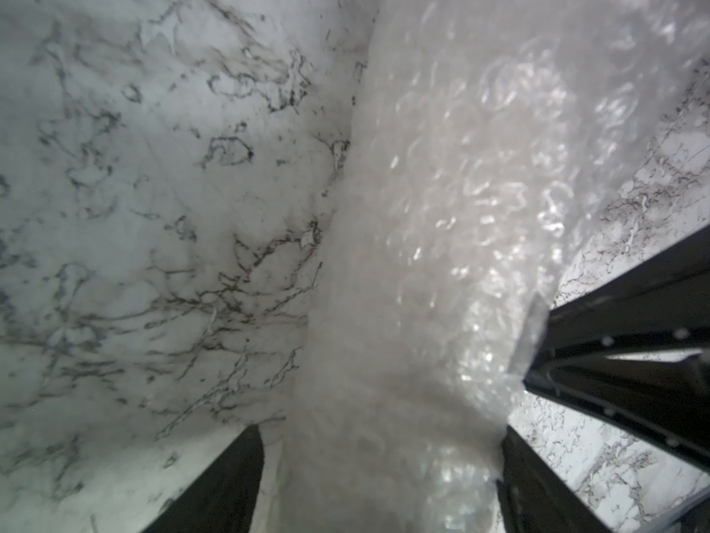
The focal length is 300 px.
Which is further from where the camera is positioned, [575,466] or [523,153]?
[575,466]

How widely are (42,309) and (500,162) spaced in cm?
12.7

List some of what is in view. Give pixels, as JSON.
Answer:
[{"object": "bubble wrap roll", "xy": [420, 232]}]

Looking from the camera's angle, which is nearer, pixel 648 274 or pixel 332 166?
pixel 648 274

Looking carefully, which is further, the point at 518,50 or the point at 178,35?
the point at 178,35

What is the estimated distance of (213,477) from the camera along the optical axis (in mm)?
72

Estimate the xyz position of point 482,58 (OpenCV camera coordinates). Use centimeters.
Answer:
(2.9, -4.4, 6.6)

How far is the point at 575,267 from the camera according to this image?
16.7cm

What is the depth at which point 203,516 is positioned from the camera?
63mm

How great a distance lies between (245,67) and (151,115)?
31mm

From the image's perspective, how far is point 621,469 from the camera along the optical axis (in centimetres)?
22.2

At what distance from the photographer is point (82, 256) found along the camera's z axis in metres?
0.089

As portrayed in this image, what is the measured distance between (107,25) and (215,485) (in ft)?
0.373

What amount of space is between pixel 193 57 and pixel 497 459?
0.141 m

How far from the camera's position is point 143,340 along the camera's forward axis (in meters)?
0.097

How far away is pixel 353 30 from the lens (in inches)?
4.16

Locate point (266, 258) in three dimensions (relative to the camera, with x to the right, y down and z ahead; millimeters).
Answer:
(-31, -3, 106)

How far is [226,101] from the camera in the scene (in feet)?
0.314
